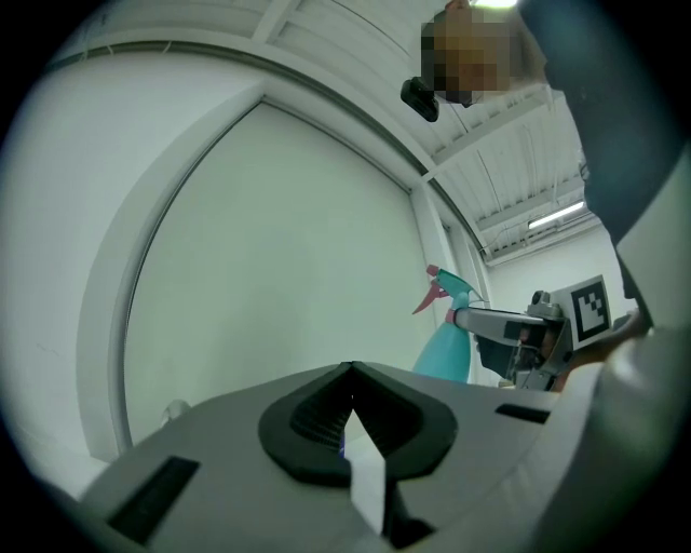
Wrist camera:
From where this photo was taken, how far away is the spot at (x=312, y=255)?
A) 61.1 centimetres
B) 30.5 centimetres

A

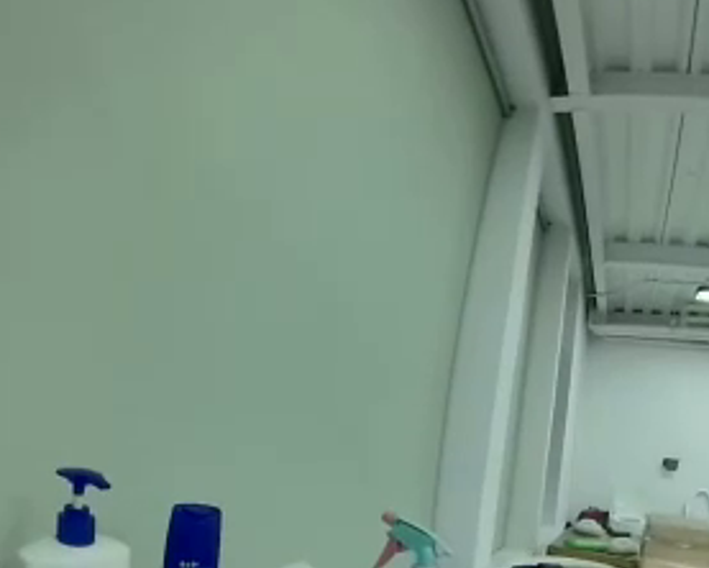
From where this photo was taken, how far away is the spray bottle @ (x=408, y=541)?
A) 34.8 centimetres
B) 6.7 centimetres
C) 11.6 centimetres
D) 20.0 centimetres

A

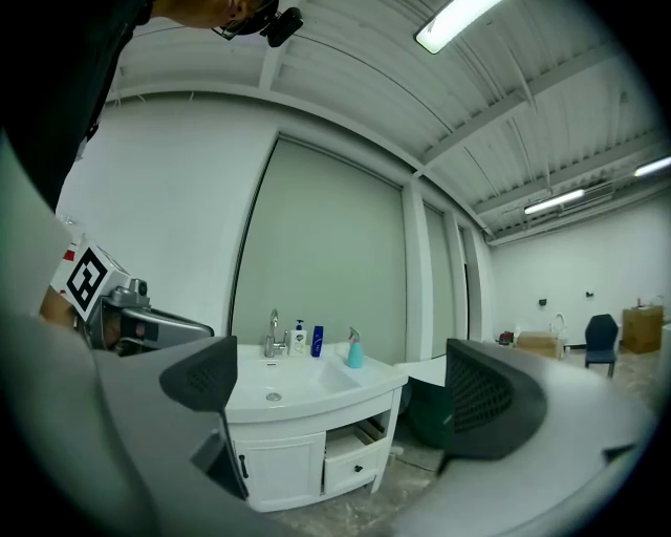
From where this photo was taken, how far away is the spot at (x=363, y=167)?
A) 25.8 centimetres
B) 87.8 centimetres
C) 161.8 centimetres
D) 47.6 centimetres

C

